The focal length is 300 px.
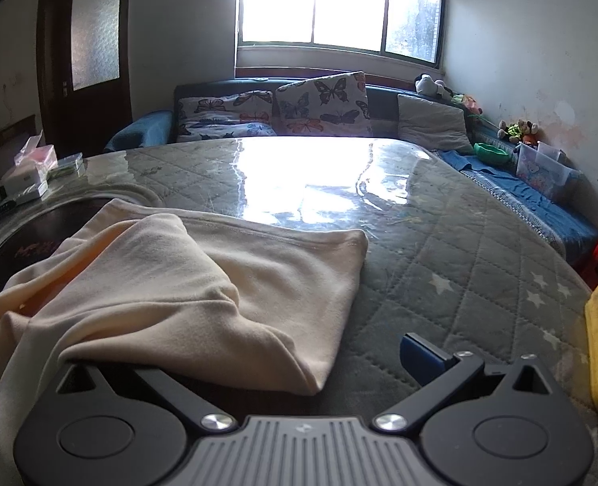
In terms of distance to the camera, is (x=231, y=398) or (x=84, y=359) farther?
(x=231, y=398)

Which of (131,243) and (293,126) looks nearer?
(131,243)

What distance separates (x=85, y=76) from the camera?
1696mm

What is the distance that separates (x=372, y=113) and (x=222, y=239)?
1.994 m

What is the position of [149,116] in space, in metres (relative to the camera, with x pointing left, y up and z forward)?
(0.902, 0.781, 1.519)

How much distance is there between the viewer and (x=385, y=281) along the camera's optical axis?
21.2 centimetres

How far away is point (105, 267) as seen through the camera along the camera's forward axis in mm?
125

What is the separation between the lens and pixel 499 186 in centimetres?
133.2

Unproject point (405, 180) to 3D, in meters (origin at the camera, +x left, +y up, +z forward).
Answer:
(-0.149, 0.090, 0.394)

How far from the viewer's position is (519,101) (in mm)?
1590

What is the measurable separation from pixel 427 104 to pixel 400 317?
217.4 cm

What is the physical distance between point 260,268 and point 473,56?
9.653 feet

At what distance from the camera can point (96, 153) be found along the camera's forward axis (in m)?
1.930

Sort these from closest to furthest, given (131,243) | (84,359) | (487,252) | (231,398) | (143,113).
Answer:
(84,359)
(231,398)
(131,243)
(487,252)
(143,113)

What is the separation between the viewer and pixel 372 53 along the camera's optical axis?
2.375 m

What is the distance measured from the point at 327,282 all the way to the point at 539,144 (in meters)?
1.951

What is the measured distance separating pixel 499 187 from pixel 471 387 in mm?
1660

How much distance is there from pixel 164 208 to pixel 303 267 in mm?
186

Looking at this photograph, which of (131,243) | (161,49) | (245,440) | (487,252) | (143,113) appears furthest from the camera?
(143,113)

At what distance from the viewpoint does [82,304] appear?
99mm

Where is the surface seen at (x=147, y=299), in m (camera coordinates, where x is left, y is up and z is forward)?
(0.059, -0.021, 0.103)

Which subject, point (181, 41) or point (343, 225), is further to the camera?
point (181, 41)

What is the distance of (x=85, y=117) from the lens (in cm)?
177.4
